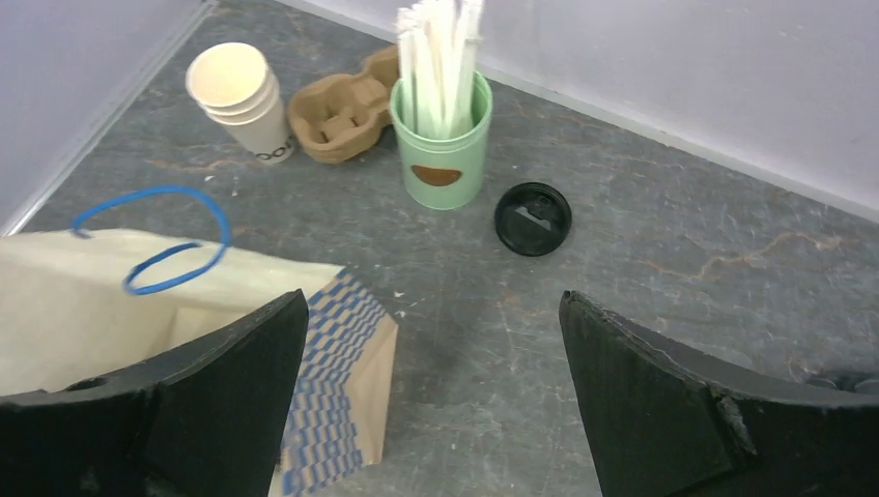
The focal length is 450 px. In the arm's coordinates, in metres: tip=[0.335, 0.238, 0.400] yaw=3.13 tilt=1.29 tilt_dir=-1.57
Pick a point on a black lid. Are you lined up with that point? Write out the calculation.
Black lid: pixel (532, 212)
Where the gripper would land, going straight down: (444, 397)
Offset right in the image ~ 0.111 m
Offset up in the image ~ 0.218 m
Image right, in the arm's axes = (cos(yaw), sin(yaw)) = (cos(3.13), sin(3.13)) = (-1.000, 0.012)
Image up, in the arm's axes = (-sin(yaw), cos(yaw)) = (-0.012, -1.000)
Move = offset right * image right + offset up * image up = 0.111 * (-1.000, 0.012) + 0.218 * (-0.012, -1.000) = (-0.114, -0.217) m
Goal = tip + move = (0.335, 0.238) + (-0.114, -0.217) = (0.221, 0.021) m
Length of the move = sqrt((-0.114)**2 + (-0.217)**2) = 0.245 m
Lined up (within 0.02 m)? 0.245 >= 0.02, so no
